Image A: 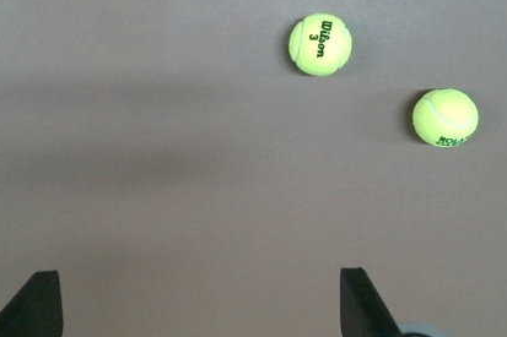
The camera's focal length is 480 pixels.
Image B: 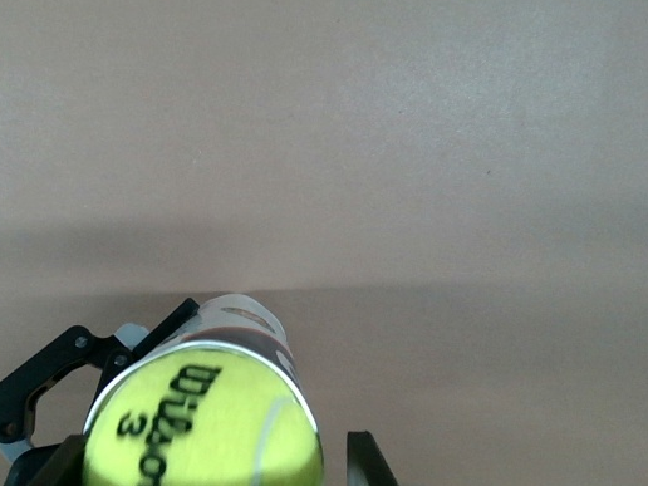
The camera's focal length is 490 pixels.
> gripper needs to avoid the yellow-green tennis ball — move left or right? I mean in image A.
left
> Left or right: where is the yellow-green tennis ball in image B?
left
